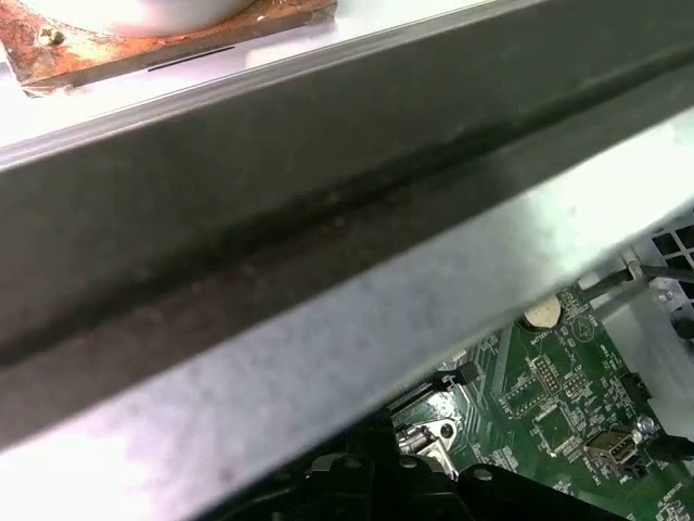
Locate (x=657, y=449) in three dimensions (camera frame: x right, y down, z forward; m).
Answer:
(0.141, 0.083, 0.192)

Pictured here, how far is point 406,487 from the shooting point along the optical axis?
0.315 feet

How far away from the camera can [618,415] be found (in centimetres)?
19.5

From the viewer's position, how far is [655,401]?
21.7cm

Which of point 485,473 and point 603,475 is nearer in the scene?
point 485,473

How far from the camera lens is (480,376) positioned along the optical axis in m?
0.184

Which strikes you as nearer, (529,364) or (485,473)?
(485,473)

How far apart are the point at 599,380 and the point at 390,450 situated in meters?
0.132

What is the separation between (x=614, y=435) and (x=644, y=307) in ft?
0.267

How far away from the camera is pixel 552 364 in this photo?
0.193 metres

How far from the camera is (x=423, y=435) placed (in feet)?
0.552

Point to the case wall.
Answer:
(325, 217)

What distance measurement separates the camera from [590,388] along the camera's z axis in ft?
0.639

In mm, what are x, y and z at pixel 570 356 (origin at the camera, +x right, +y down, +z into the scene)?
(104, 42, 196)

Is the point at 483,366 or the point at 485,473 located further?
the point at 483,366

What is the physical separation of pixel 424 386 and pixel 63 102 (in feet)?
0.661

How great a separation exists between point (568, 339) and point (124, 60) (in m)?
0.242

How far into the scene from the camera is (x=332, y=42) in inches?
9.17
